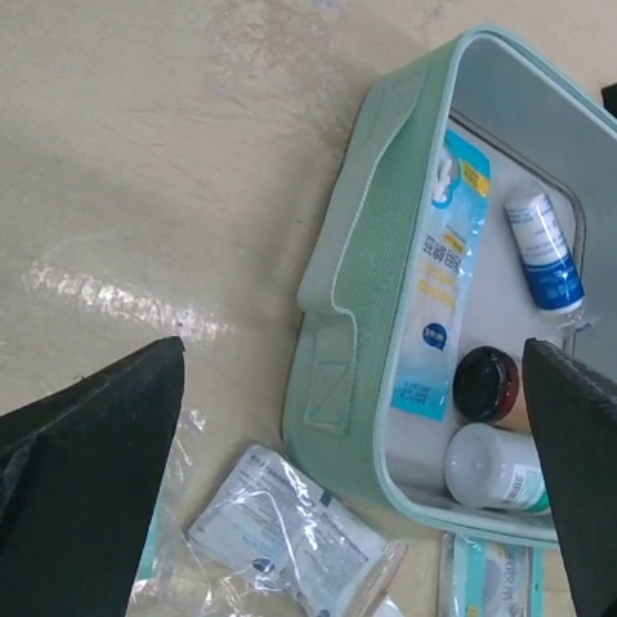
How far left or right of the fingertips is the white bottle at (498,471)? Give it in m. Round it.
For the white bottle at (498,471): 0.07 m right.
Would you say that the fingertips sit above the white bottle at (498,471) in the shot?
Yes.
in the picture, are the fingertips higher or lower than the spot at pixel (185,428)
In the picture, the fingertips appear higher than the spot at pixel (185,428).
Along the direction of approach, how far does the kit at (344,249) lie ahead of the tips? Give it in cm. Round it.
Still 10 cm.
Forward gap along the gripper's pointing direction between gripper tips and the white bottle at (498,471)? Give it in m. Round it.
0.05 m along the approach axis.
